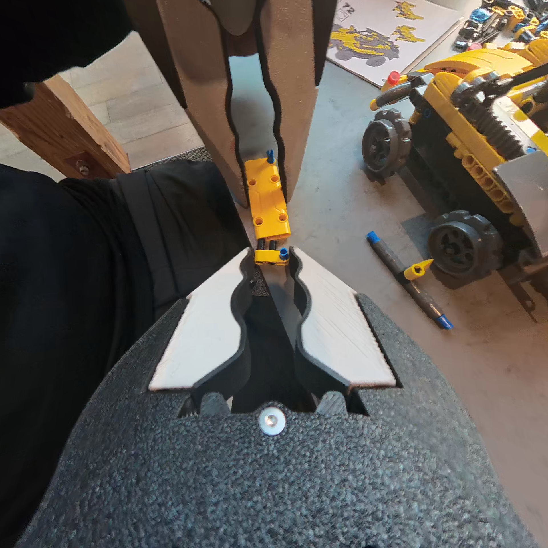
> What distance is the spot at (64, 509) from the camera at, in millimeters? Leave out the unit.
42
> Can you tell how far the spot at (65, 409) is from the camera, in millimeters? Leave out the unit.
162
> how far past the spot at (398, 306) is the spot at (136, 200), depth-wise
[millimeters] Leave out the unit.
131
